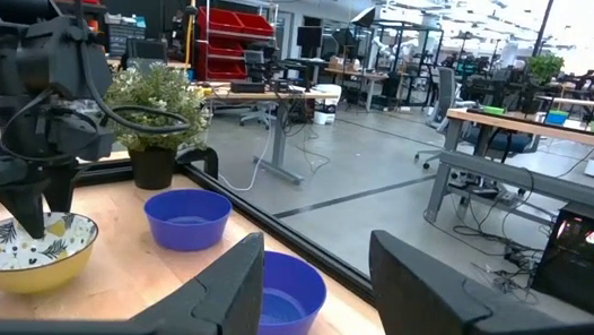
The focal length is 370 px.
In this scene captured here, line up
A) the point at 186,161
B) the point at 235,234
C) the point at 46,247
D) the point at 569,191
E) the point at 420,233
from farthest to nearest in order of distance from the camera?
the point at 420,233
the point at 569,191
the point at 186,161
the point at 235,234
the point at 46,247

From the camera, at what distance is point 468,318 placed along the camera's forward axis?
59 mm

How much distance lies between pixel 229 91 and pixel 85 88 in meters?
2.37

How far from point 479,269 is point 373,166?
6.232 ft

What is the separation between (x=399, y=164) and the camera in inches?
165.07

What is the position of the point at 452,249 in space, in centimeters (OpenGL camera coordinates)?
(102.9, -54.6, -242.3)

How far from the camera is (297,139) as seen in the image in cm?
465.2

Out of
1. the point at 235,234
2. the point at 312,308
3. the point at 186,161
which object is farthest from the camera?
the point at 186,161

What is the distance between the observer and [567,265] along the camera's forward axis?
2033mm

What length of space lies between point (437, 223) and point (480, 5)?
3.76 metres

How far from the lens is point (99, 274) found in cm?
41.0

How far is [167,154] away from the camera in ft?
2.07

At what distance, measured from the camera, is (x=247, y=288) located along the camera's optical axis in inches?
2.97

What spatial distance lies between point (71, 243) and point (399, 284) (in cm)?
44.7

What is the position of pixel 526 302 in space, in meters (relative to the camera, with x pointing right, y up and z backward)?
(1.246, -0.735, -1.976)

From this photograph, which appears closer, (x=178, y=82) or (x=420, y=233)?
(x=178, y=82)

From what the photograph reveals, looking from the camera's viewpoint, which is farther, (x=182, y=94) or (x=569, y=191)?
(x=569, y=191)

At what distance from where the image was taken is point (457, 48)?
207.82 inches

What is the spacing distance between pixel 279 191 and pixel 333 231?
2.363 ft

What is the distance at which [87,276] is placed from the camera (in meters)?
0.40

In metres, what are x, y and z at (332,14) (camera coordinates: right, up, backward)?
(0.528, 2.304, -5.551)

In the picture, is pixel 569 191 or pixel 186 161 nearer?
pixel 186 161

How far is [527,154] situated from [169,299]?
3.90 metres
